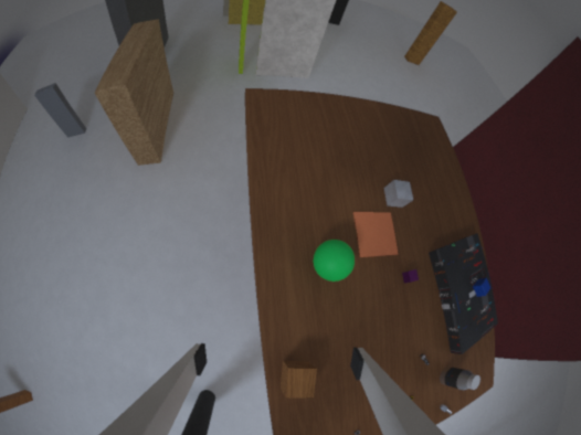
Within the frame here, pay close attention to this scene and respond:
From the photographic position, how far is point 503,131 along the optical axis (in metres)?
0.585

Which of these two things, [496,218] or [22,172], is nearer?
[496,218]

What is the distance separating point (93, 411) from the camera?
2.471 ft

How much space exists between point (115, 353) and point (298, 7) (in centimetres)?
230.5

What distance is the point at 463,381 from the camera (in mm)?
318

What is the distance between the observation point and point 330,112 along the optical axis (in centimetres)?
53.6

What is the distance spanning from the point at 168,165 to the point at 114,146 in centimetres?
47.2

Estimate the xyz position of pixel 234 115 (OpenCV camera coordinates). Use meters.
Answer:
(-0.371, -0.697, 1.545)

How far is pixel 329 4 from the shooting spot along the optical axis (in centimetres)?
116.2

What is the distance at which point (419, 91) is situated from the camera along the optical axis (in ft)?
7.042

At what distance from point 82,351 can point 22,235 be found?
0.941 m

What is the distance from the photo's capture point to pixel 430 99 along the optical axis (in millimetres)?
2141

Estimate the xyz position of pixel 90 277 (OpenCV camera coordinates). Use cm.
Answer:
(-112.5, 32.0, 102.7)

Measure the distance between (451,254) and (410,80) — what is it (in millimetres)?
2554

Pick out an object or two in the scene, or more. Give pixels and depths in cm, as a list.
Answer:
- book (461, 294): 41.3 cm
- tile (374, 234): 44.7 cm
- ball (334, 260): 35.1 cm
- block (298, 379): 29.9 cm
- bottle (458, 378): 33.1 cm

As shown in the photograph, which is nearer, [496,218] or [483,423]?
[496,218]

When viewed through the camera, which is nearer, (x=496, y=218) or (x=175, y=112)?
(x=496, y=218)

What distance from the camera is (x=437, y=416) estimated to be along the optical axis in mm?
347
